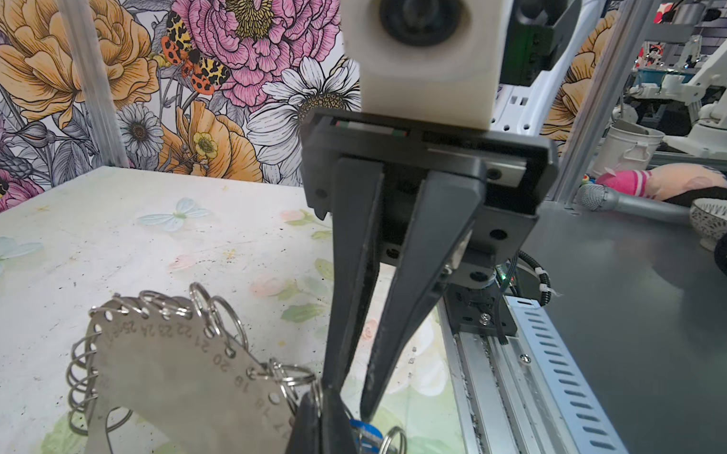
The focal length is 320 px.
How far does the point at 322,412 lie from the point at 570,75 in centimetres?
72.8

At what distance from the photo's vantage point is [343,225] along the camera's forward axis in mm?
115

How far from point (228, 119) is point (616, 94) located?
73.9cm

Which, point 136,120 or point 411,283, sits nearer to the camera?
point 411,283

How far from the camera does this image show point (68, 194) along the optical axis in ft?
1.763

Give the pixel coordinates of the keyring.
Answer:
[182, 378]

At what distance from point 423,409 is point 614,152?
745mm

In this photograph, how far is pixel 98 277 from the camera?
369 millimetres

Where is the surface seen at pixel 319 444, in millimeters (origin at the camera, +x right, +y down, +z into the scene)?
(-10, 46, 71)

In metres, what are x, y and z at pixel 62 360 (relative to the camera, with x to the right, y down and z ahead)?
(-0.291, 0.121, 0.273)

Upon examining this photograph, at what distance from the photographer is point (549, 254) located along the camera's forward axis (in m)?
0.535

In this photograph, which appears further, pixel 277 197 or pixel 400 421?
pixel 277 197

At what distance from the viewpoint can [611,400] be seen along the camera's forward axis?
330mm

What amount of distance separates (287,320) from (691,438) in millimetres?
368

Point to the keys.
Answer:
[363,435]

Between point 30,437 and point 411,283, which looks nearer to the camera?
point 411,283

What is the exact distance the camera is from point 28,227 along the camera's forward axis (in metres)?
0.441

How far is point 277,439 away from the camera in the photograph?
9.5cm

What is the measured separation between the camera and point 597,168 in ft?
2.578
